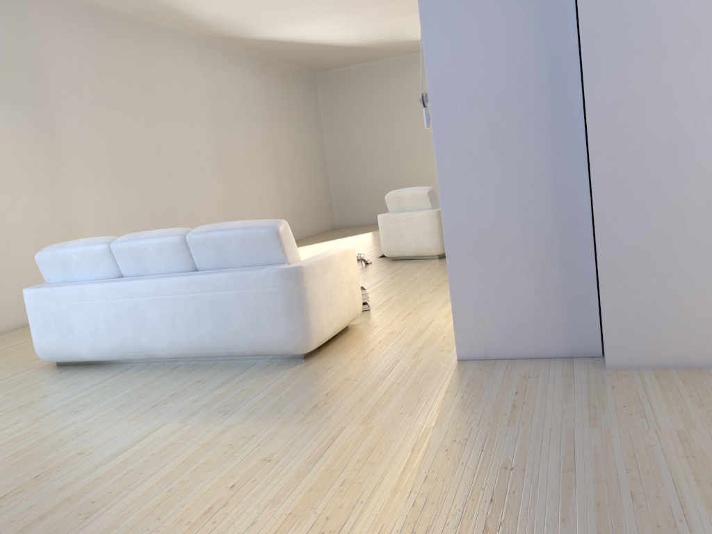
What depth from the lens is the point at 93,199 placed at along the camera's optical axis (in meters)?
7.25

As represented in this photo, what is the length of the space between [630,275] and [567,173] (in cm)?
56

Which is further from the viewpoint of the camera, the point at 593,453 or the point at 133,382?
the point at 133,382

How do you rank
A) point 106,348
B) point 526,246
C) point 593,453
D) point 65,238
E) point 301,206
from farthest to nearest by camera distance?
point 301,206, point 65,238, point 106,348, point 526,246, point 593,453

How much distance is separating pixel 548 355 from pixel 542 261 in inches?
18.9

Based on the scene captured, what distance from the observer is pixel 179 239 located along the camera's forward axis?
378 centimetres

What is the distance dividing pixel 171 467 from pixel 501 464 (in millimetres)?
1247

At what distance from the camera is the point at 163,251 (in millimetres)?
3843

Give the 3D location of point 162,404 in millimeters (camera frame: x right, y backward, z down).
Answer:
(-994, -3166, 705)

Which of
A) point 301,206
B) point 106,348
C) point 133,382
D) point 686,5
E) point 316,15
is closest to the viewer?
point 686,5

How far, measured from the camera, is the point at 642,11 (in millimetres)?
2546

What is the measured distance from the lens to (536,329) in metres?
3.10

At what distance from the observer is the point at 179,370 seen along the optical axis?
3765mm

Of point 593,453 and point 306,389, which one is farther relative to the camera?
point 306,389

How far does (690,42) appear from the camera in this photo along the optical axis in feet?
8.24

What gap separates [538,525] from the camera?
1694 mm

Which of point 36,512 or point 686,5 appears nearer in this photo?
point 36,512

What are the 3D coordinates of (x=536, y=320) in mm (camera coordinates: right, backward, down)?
(904, -3088, 266)

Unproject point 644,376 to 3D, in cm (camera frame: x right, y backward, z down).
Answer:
(126, -269, 48)

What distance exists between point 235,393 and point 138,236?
1352mm

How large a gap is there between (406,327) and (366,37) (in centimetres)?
849

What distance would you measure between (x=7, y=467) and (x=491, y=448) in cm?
200

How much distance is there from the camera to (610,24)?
8.50ft
